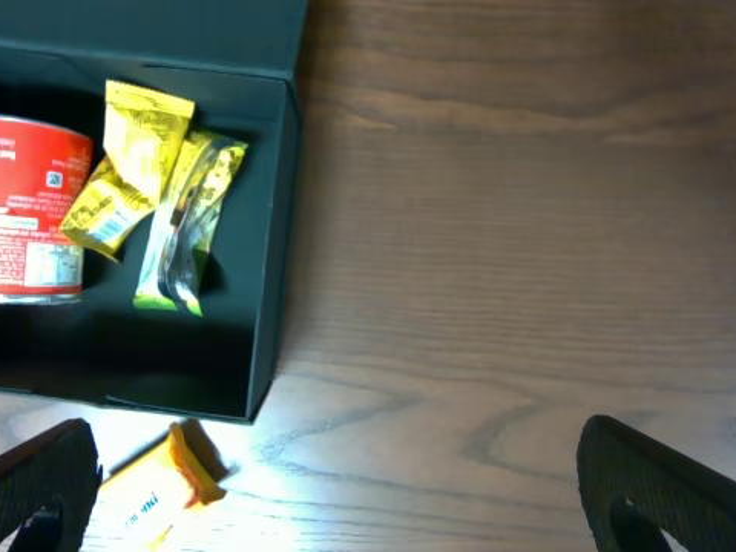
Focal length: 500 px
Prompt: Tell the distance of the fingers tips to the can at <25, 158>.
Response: 25.7 centimeters.

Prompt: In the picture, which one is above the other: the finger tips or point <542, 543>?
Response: The finger tips.

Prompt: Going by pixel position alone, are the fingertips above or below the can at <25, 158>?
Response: Below.

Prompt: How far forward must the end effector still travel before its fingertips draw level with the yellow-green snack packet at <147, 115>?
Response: 22.7 centimeters.

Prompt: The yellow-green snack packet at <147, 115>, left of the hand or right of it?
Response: Left.

